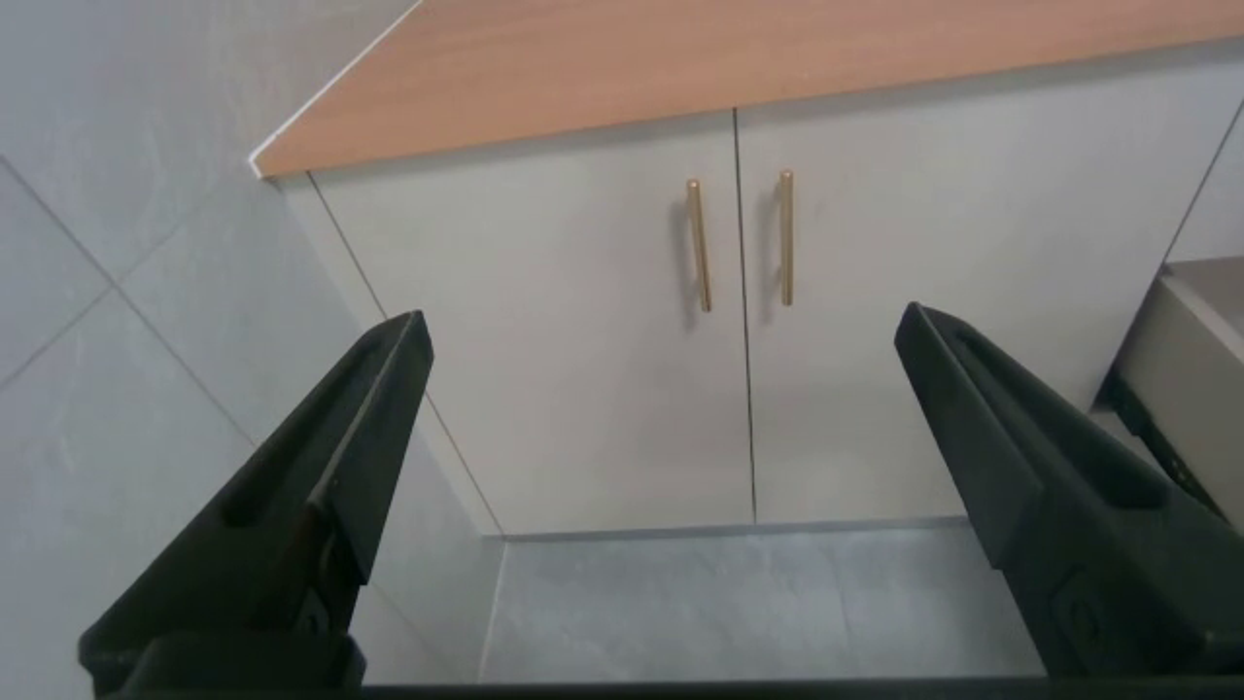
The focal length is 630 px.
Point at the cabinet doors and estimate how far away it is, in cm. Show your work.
Location: (780, 333)
Opposite edges: (748, 296), (1154, 277)
Apparent size = √((1154 - 748)² + (296 - 277)²) = 406 px
Physical size ≈ 41.0 cm
Depth = focal length × physical size / apparent size = 630 × 41.0 / 406 = 63.6 cm
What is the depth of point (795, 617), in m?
0.95
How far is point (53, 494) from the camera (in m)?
0.39
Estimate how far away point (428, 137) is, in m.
0.55
